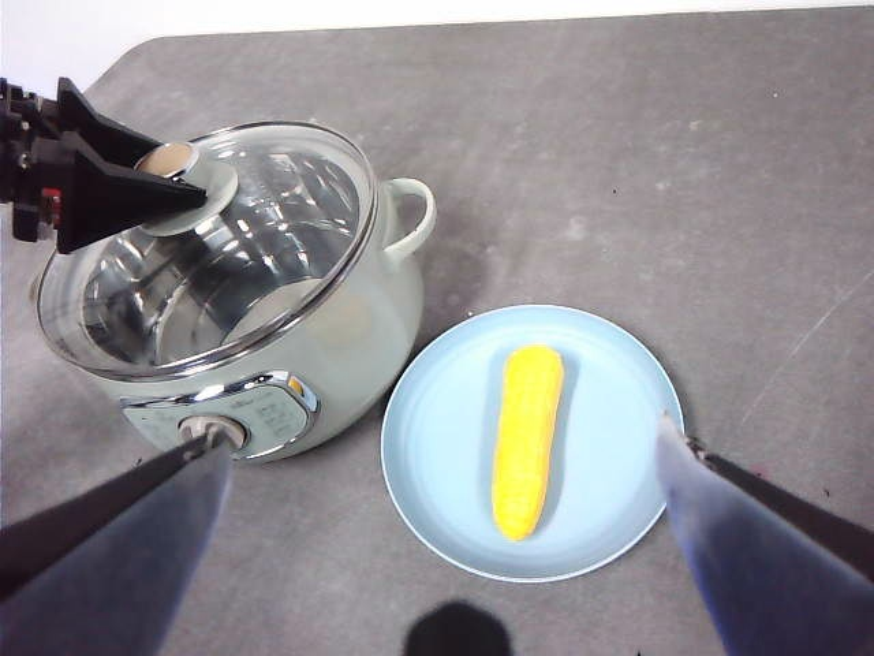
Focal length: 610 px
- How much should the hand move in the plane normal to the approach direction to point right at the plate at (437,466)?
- 0.6cm to the left, 17.5cm down.
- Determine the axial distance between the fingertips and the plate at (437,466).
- 24.9cm.
